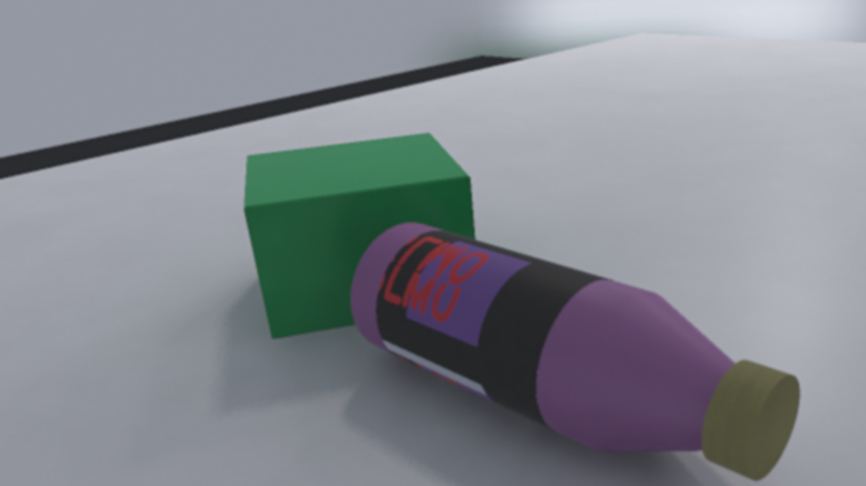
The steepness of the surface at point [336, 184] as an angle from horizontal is 0 degrees.
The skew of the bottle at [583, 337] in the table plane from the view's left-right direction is 48 degrees.
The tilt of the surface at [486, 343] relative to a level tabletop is 70 degrees.
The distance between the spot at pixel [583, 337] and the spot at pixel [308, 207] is 14.1 cm.
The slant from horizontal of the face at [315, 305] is 90 degrees.
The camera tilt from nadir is 69 degrees.
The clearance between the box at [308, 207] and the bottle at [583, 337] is 1.3 cm.
